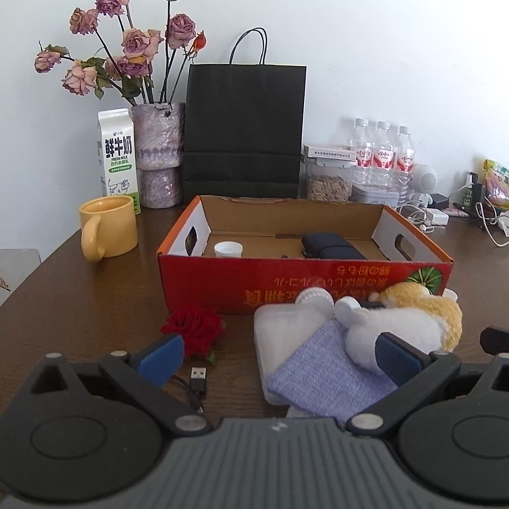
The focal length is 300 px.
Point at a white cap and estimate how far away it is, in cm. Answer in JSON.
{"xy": [228, 248], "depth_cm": 43.0}
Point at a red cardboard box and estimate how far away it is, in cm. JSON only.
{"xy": [305, 282], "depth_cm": 30.3}
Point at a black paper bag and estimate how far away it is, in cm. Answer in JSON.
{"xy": [243, 128], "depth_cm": 58.8}
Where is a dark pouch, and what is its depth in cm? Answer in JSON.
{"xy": [330, 245], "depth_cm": 42.6}
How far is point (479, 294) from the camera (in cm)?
38.7
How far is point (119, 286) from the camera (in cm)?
35.0
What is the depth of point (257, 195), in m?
0.649
